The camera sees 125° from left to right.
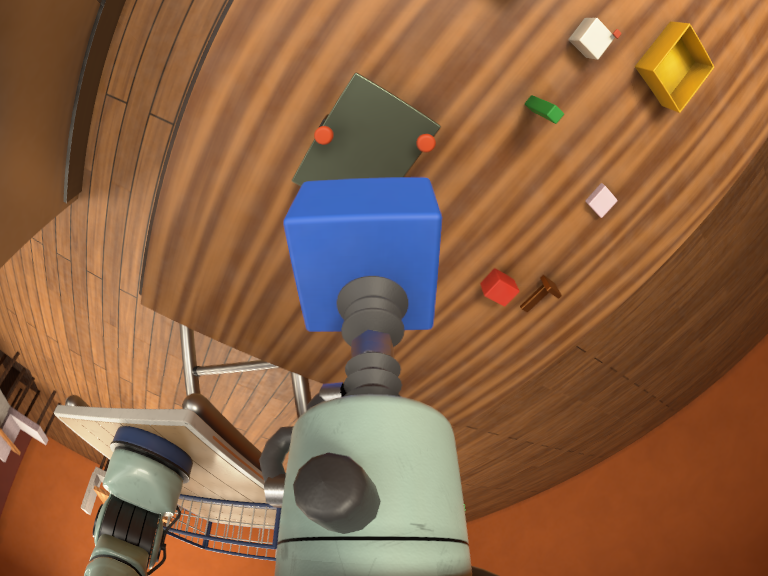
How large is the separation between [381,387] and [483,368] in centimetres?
70.8

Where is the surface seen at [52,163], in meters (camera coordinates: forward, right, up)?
(0.861, -1.277, 0.479)

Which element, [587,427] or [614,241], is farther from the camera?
[587,427]

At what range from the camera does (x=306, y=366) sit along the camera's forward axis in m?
0.72

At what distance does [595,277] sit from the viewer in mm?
585

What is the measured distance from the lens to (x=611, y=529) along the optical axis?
2.66m

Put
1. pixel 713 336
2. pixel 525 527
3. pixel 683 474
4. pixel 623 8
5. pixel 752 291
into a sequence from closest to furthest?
pixel 623 8 < pixel 752 291 < pixel 713 336 < pixel 683 474 < pixel 525 527

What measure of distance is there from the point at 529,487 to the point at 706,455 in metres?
2.13

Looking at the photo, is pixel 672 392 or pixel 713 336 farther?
pixel 672 392

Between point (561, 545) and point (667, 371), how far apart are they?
8.524 ft

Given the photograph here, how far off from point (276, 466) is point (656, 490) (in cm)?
428.9

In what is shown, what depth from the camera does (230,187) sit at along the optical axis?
469 mm

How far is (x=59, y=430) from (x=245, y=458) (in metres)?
5.00

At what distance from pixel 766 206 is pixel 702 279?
27.18 inches

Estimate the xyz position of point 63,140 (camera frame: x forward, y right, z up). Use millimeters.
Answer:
(865, -1234, 568)

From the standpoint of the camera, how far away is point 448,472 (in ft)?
0.20

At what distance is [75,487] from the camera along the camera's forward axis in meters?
3.13

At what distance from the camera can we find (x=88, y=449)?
3247mm

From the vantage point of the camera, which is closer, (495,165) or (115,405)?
(495,165)

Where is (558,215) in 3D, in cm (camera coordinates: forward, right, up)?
(50.5, 27.8, 11.6)

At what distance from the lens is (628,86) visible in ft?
1.19

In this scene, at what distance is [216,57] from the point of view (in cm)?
34.9

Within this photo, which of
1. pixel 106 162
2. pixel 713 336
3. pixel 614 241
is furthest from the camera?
pixel 713 336
